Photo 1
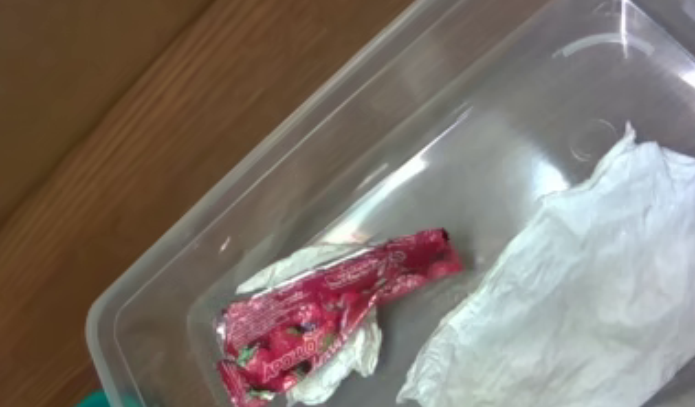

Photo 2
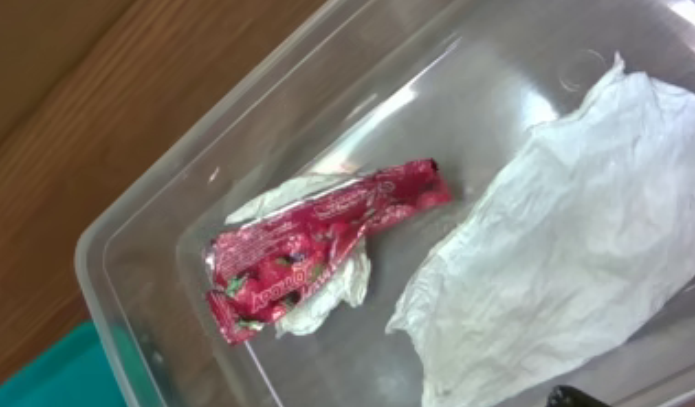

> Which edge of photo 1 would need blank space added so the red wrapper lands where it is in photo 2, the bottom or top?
Bottom
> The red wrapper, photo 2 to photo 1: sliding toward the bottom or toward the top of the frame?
Toward the bottom
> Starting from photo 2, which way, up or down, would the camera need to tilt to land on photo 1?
Up
